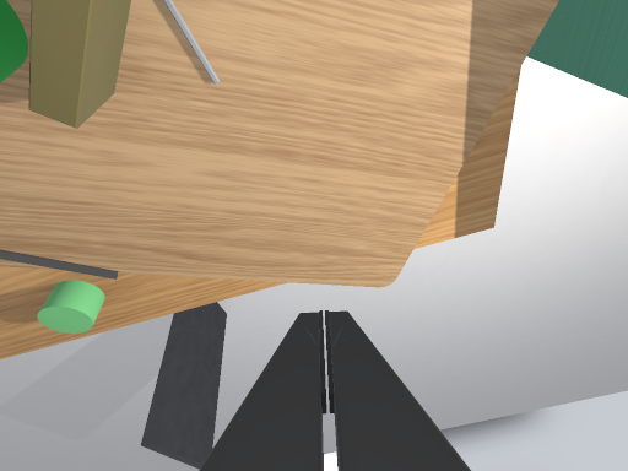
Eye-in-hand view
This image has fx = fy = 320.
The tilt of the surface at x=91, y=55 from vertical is 1 degree.
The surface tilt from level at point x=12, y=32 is 84 degrees.
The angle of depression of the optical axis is 47 degrees.
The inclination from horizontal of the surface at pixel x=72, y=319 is 0 degrees.
